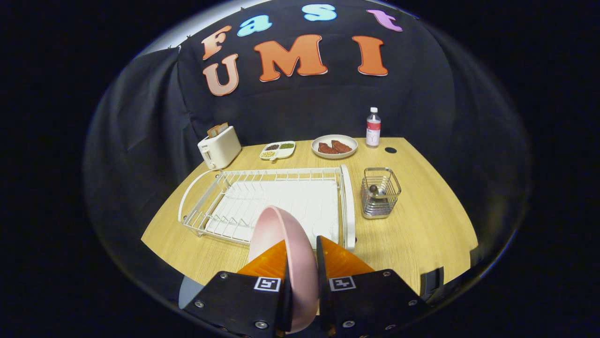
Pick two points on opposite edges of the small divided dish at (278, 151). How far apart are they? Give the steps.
True size ~ 15.5 cm
Opposite edges: (260, 153), (295, 148)
Apparent size = sqrt((295 - 260)**2 + (153 - 148)**2) = 35 px
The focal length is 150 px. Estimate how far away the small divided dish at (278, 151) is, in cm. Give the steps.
Depth = focal length * true size / apparent size = 150 * 15.5 / 35 = 66.4 cm
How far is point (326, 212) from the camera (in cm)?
35.5
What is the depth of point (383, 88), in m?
0.55
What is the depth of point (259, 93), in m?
0.66
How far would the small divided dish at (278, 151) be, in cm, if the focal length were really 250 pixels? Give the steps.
Depth = focal length * true size / apparent size = 250 * 15.5 / 35 = 110.7 cm
